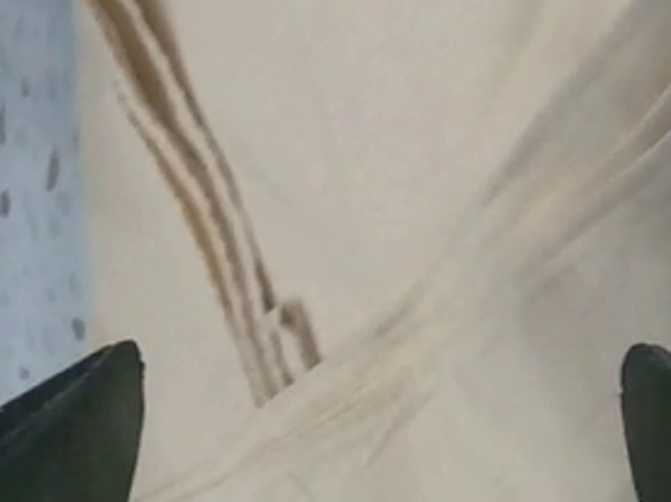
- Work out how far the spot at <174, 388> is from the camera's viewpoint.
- 37.5 centimetres
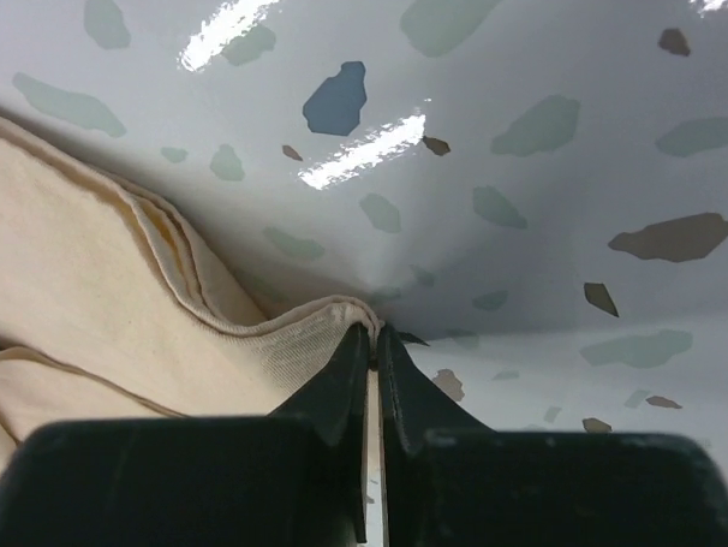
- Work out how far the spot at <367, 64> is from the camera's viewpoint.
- 9.0 centimetres
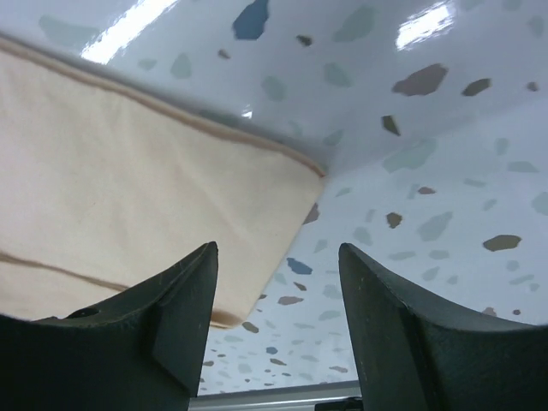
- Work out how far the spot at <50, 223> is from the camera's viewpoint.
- 23.6 centimetres
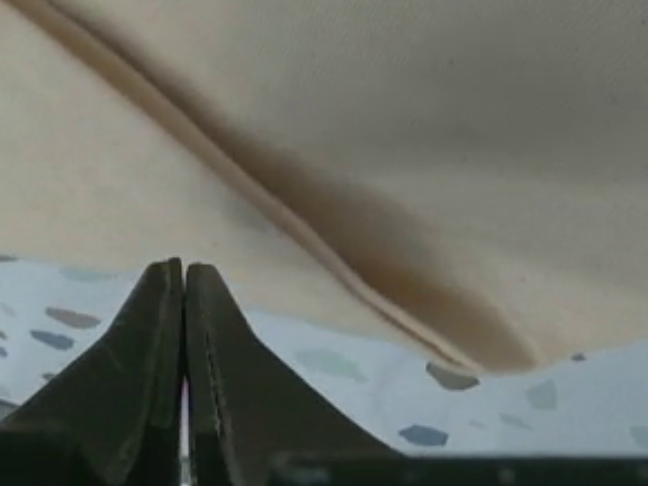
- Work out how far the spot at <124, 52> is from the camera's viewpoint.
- 14.5 centimetres
